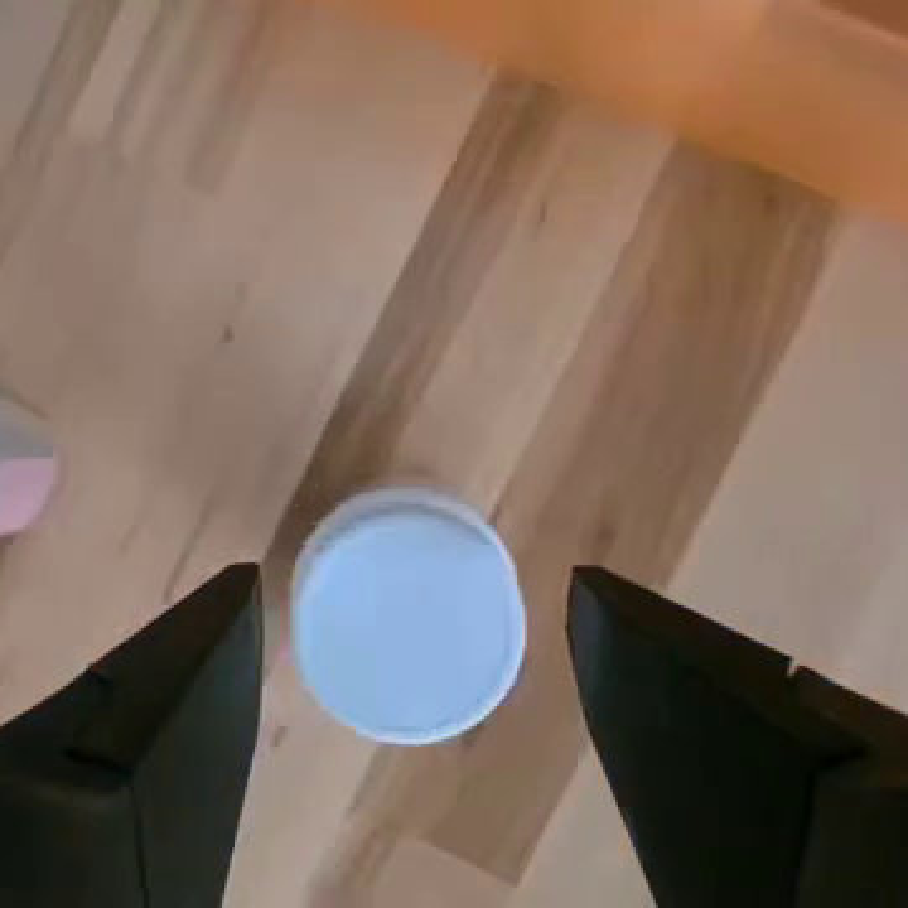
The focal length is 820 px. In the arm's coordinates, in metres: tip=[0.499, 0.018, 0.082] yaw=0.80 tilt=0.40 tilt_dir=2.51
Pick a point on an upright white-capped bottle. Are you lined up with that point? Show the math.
Upright white-capped bottle: at (407, 614)
Going straight down, the gripper lands at: (423, 583)
Error right in the image: about -0.003 m
Error up in the image: about -0.004 m
Image right, in the arm's axes = (cos(yaw), sin(yaw)) = (cos(0.80), sin(0.80)) = (0.697, 0.717)
Image up, in the arm's axes = (-sin(yaw), cos(yaw)) = (-0.717, 0.697)
Move = error right * image right + error up * image up = -0.003 * (0.697, 0.717) + (-0.004) * (-0.717, 0.697) = (0.001, -0.005) m
Target = tip + move = (0.499, 0.018) + (0.001, -0.005) = (0.500, 0.013) m
Length of the move = sqrt(0.001^2 + (-0.005)^2) = 0.005 m
Lined up (within 0.02 m)? 0.005 < 0.02, so yes
